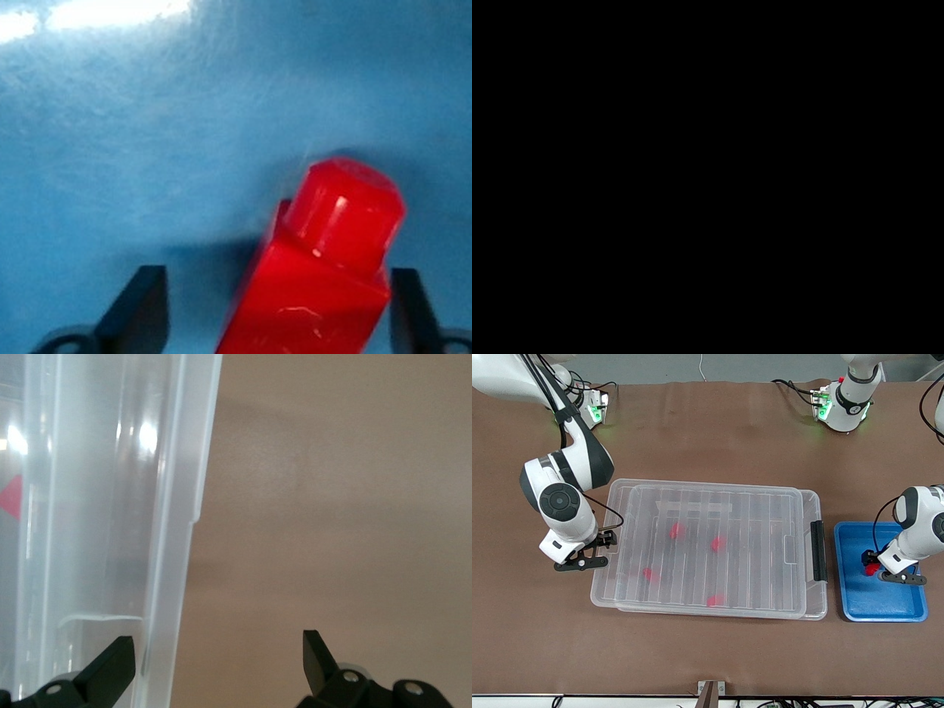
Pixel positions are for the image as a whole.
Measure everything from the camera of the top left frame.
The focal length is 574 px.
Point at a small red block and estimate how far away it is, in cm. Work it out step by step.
Position in the image: (309, 301)
Endpoints: (258, 256), (382, 314)
Apparent span = sqrt((382 - 258)^2 + (314 - 256)^2) = 137 px
True span ≈ 3.2 cm
Depth = focal length * true span / apparent span = 574 * 3.2 / 137 = 13.4 cm
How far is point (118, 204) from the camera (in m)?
0.16
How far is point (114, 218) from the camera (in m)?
0.16
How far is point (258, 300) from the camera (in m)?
0.13
